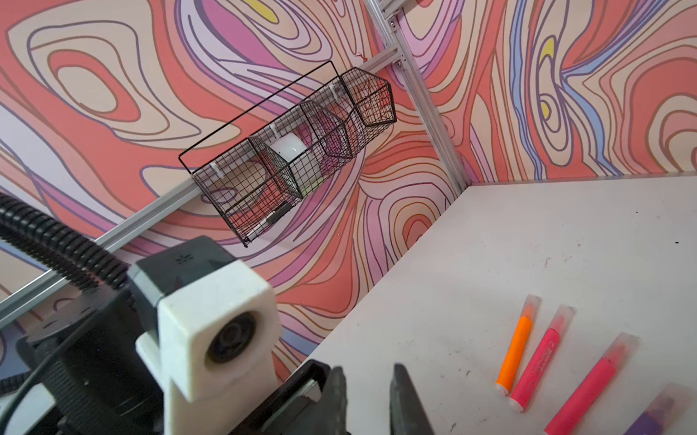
Q: Which object, the table seen at (609,241) or the spot at (86,151), has more distance to the camera?
A: spot at (86,151)
Q: Which object, the spot at (639,123) or the spot at (623,411), has more distance to the camera?
A: spot at (639,123)
Q: What's the depth of the spot at (152,148) in this frame? Answer in mm. Leave out the unit.
A: 556
Q: Along the viewing direction, how far away is the spot at (609,88)? Answer in mm. Leave out the unit.
A: 477
Q: Tell me the distance between the camera and the spot at (29,157). Answer in mm. Leave out the unit.
A: 492
Q: Is the spot at (523,8) at less than 320 mm from the camera? Write 1 for yes and 0 for no.
A: 0
